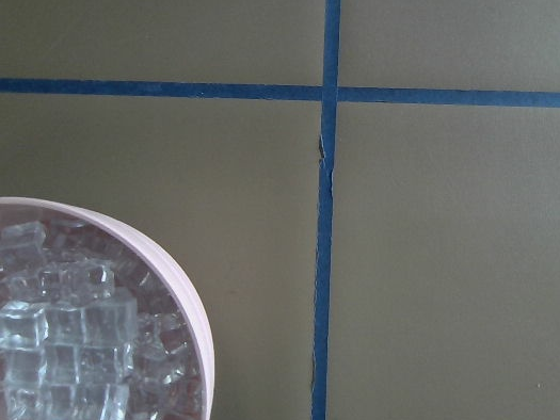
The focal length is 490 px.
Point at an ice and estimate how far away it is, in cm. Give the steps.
Pixel: (22, 319)
Opposite edges: (23, 302), (23, 346)
Span in the image = 346 - 302 = 44 px
True span: about 2.6 cm
Depth = focal length * true span / span in the image = 490 * 2.6 / 44 = 29.0 cm
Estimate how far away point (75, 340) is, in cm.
28.9
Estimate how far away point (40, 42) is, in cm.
34.2
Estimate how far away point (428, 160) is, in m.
0.337
